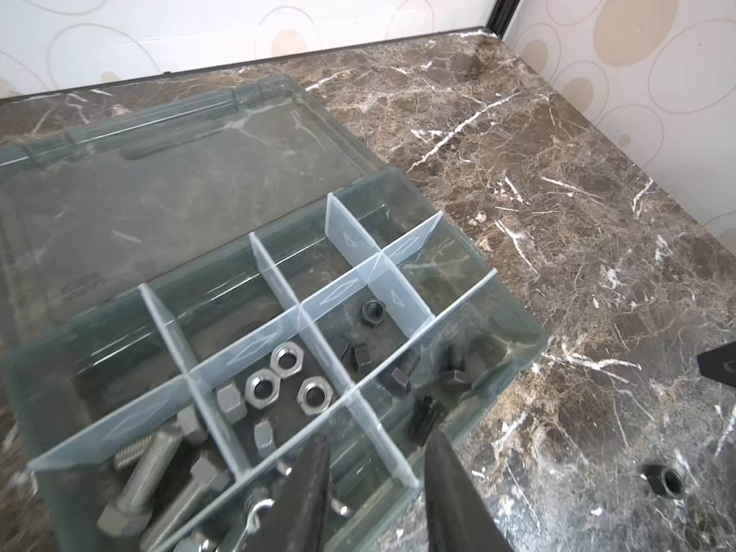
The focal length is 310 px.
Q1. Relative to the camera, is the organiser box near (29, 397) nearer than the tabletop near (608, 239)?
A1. yes

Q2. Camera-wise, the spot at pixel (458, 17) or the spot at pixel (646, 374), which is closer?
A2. the spot at pixel (646, 374)

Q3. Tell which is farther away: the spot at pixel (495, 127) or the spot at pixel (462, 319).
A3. the spot at pixel (495, 127)

